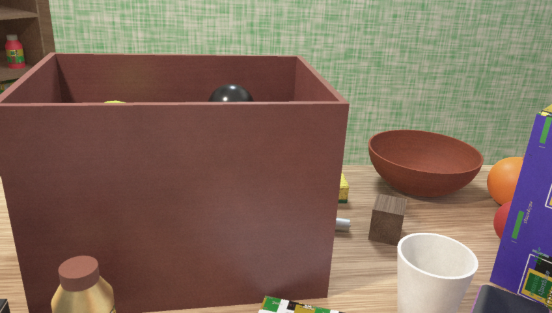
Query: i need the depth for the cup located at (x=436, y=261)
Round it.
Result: Around 20 inches.
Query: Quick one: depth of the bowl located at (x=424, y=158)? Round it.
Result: Around 33 inches.
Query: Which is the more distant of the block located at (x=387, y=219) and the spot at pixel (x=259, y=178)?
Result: The block located at (x=387, y=219).
